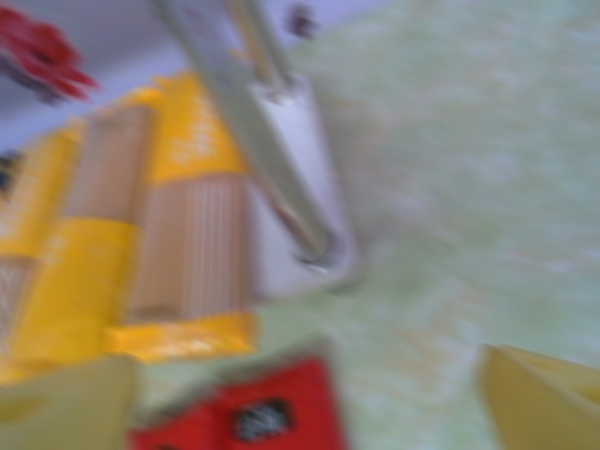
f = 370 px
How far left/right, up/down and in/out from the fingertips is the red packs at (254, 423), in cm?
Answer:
Left: 3.3 centimeters; down: 13.9 centimeters; forward: 8.8 centimeters.
